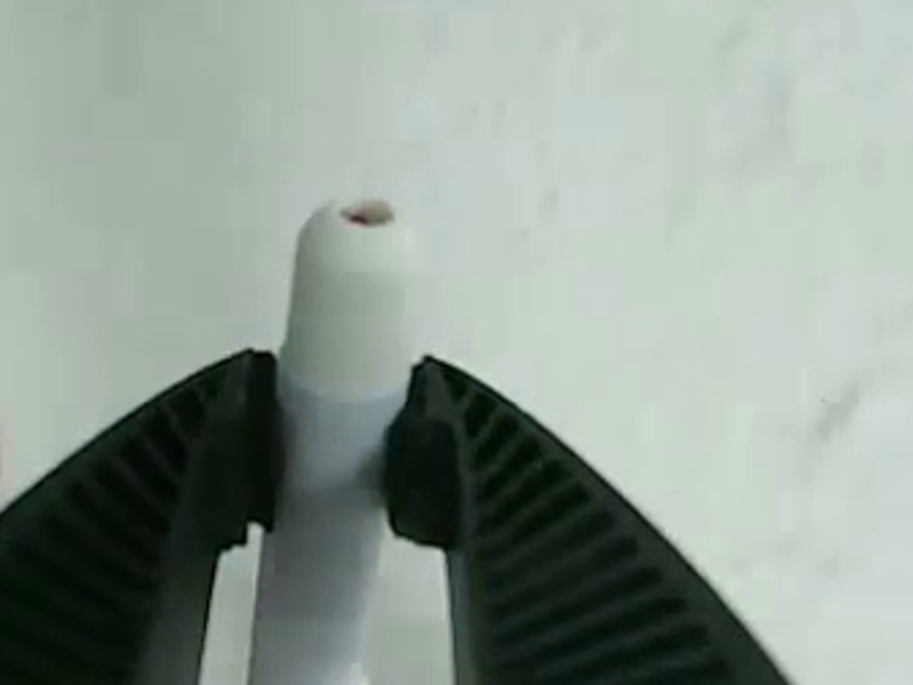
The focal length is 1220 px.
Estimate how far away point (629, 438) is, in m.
0.291
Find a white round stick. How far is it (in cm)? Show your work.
Pixel: (351, 349)
Opposite edges: (270, 535), (378, 551)
Apparent size = sqrt((378 - 270)^2 + (551 - 535)^2) = 109 px
True size ≈ 1.2 cm
Distance from the camera = focal length * true size / apparent size = 1220 * 1.2 / 109 = 13.4 cm
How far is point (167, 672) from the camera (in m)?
0.098
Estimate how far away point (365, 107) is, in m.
0.308
